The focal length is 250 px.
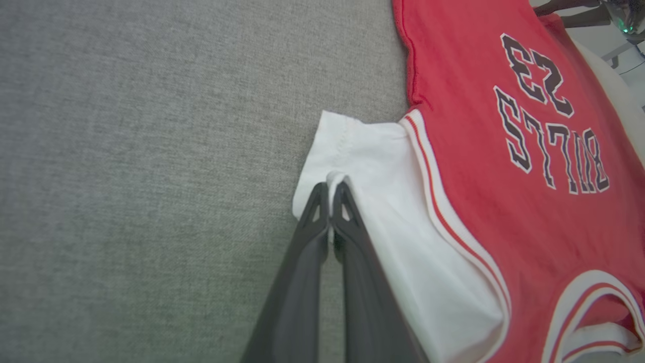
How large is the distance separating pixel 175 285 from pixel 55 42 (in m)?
0.116

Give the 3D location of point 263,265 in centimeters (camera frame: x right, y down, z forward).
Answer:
(-2.5, 4.0, 10.7)

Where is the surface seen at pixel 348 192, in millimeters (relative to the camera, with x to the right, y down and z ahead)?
(10, 7, 91)

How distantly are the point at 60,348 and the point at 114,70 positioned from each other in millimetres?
110

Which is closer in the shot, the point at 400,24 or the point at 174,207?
the point at 174,207

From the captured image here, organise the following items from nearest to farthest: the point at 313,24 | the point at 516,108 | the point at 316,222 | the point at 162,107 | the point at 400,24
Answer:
1. the point at 316,222
2. the point at 162,107
3. the point at 313,24
4. the point at 400,24
5. the point at 516,108

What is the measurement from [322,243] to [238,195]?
5.2 cm

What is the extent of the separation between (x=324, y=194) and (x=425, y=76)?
0.402 feet

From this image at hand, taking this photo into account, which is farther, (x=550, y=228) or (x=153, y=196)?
(x=550, y=228)

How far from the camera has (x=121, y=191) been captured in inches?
3.73

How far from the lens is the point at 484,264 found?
13.3 cm

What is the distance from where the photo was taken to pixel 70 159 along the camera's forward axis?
9.1 centimetres

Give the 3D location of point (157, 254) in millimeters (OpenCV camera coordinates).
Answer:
(-64, 32, 95)

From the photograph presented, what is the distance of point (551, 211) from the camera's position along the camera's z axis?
0.172m

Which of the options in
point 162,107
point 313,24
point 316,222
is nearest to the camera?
point 316,222

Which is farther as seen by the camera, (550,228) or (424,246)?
(550,228)

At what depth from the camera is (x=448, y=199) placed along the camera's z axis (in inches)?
5.58

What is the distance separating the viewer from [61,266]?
0.084 m

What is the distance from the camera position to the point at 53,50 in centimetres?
9.7

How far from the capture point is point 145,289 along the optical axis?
3.60 inches

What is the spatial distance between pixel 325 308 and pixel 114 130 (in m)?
0.120

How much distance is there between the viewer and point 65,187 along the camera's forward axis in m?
0.089

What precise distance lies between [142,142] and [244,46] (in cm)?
7.0
